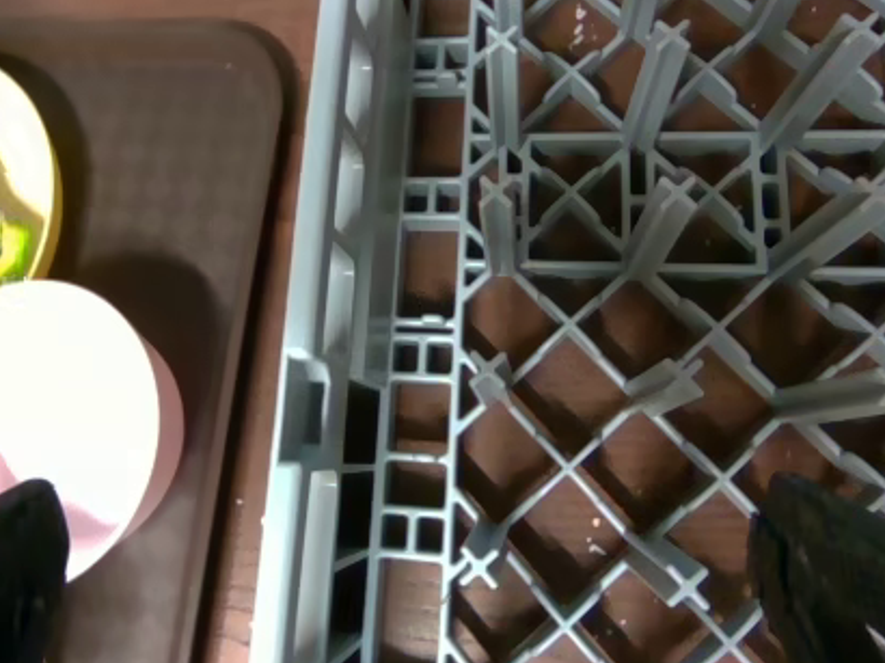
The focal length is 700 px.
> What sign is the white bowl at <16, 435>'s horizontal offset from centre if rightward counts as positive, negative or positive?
Negative.
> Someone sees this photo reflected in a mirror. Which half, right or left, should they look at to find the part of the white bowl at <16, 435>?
Right.
